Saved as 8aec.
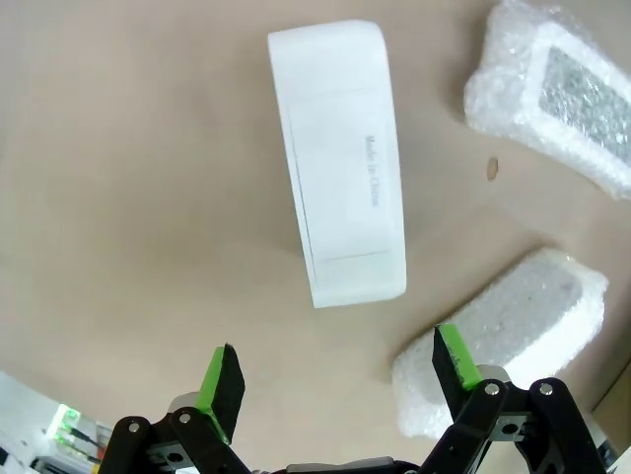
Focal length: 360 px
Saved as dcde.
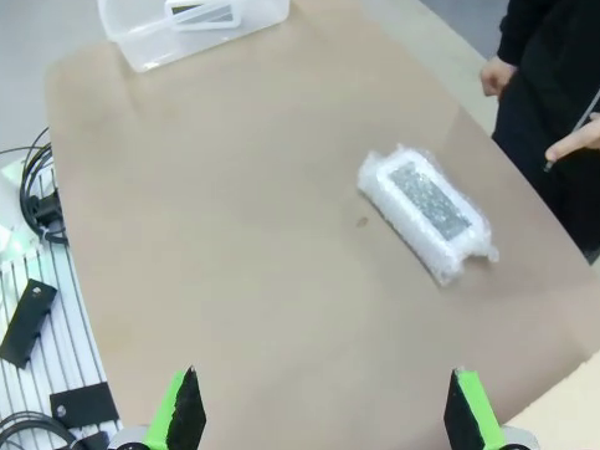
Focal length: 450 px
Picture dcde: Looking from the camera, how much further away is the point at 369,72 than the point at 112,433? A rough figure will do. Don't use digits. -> Twelve centimetres
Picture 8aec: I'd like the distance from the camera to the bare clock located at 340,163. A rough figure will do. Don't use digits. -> Fourteen centimetres
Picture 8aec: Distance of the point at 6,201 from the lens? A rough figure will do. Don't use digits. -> Twenty centimetres
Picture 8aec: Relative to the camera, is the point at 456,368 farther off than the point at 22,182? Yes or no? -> No
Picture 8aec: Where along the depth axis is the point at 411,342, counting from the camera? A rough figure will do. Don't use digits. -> Twenty-seven centimetres
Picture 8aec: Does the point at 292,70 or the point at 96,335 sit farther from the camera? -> The point at 96,335
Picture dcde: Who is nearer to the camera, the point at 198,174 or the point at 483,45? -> The point at 198,174
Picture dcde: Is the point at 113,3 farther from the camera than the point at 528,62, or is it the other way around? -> The point at 113,3
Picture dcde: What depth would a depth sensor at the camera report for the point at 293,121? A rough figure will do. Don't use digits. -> Sixty-four centimetres
